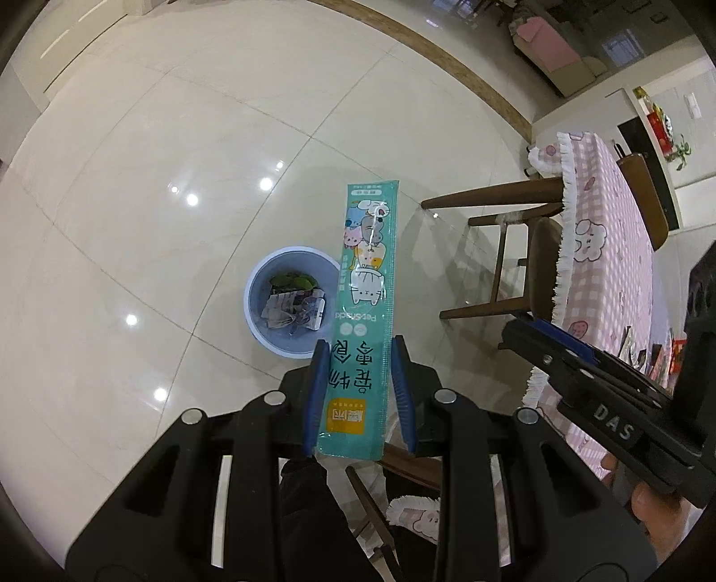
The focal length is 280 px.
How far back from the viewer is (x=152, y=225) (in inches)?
26.94

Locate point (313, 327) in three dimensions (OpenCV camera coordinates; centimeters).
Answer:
(-12.9, 14.4, 75.3)

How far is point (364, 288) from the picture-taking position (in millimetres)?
128

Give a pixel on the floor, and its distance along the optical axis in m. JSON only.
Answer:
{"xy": [157, 179], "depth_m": 0.699}

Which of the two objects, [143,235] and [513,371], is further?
[513,371]

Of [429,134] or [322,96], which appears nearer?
[322,96]

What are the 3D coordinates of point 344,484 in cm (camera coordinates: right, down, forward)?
(-5.5, 73.5, 77.1)

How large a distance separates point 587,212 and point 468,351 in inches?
31.69

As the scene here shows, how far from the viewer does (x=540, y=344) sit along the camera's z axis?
116mm

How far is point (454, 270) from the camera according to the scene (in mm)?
1034

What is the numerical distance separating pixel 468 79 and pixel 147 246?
1.905m

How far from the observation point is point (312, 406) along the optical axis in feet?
0.260

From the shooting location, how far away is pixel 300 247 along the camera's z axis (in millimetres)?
595

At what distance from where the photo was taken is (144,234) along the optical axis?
0.671 metres

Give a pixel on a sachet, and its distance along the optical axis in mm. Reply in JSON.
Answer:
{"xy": [365, 287], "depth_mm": 128}

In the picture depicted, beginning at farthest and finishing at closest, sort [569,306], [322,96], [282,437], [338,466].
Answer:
[322,96], [338,466], [569,306], [282,437]

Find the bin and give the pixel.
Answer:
[255,287]

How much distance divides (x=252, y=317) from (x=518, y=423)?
582 millimetres

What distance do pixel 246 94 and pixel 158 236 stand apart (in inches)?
24.91

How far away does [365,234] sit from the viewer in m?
0.136
